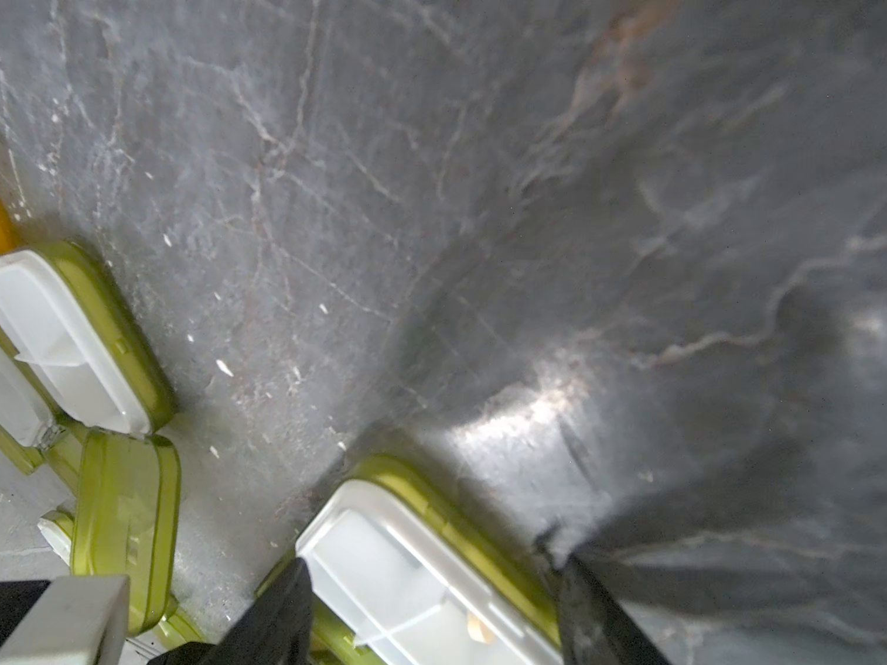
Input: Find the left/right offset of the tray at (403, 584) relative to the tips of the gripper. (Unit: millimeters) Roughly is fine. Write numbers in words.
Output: left eleven millimetres
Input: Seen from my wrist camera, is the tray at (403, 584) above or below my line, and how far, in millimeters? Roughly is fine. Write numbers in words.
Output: down sixteen millimetres
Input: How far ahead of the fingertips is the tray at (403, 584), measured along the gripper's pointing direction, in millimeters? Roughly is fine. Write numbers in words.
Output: nine millimetres
